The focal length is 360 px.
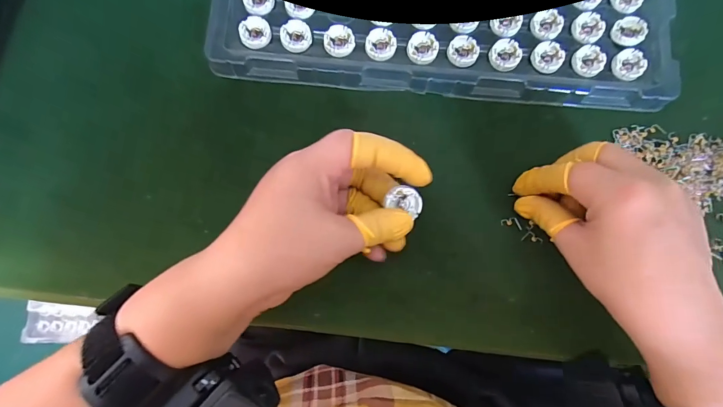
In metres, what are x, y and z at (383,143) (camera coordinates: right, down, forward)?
(0.012, -0.034, 0.205)

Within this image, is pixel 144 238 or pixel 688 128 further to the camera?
pixel 688 128

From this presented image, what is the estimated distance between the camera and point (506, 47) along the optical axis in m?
0.274

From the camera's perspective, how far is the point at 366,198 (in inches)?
9.62

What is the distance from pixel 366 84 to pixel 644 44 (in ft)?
0.709

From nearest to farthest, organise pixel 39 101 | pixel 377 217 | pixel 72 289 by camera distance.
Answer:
pixel 377 217 → pixel 72 289 → pixel 39 101

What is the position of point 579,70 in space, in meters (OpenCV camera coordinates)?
(0.165, -0.100, 0.274)

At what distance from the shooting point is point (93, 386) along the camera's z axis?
166 millimetres

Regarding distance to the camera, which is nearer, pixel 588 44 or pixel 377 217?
pixel 377 217

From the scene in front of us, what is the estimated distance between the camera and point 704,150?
274 mm

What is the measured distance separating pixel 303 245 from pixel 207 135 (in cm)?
14.9

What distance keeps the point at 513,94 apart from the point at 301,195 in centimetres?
18.6

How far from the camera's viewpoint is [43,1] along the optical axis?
0.276m

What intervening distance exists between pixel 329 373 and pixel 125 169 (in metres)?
0.207

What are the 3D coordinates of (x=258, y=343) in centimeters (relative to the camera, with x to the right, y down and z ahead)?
(-10.1, 13.7, 35.6)

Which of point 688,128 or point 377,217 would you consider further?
point 688,128

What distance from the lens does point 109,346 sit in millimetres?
168

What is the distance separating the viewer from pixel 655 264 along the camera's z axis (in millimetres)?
178

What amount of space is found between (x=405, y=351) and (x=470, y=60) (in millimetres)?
250

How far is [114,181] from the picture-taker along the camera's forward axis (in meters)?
0.259

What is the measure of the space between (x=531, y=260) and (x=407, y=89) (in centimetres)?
15.3

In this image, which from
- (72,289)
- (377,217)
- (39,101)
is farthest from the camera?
(39,101)

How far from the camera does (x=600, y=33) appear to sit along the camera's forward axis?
27.6 centimetres
